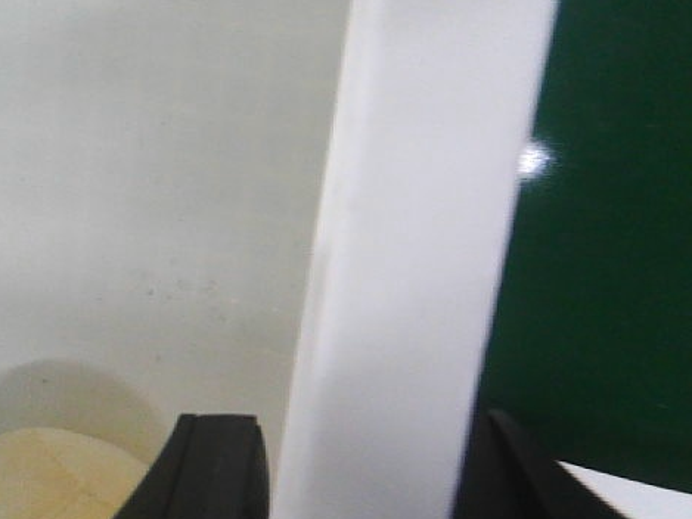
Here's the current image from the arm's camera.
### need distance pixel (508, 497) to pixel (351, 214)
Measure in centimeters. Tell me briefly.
approx 4.0 centimetres

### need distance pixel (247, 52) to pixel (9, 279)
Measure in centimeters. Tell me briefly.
approx 14.4 centimetres

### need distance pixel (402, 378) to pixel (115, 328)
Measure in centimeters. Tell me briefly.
approx 25.5 centimetres

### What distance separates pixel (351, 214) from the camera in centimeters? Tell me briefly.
Estimated at 8.2 centimetres.

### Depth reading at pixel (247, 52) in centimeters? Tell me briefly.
30.2 centimetres, roughly.

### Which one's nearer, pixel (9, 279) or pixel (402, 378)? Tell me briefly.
Pixel (402, 378) is in front.

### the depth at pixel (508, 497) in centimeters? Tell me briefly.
It's 9.0 centimetres away.

